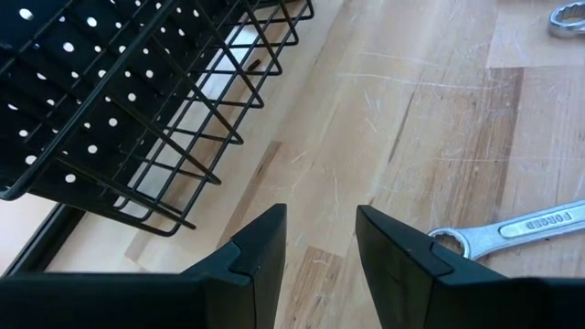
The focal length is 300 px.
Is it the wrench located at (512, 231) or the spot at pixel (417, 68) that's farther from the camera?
The spot at pixel (417, 68)
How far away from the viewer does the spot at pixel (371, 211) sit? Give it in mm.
98mm
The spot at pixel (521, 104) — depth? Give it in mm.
158mm
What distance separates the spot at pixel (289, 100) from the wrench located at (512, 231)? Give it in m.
0.178m
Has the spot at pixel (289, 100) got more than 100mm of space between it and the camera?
Yes
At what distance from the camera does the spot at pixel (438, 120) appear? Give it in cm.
17.6cm
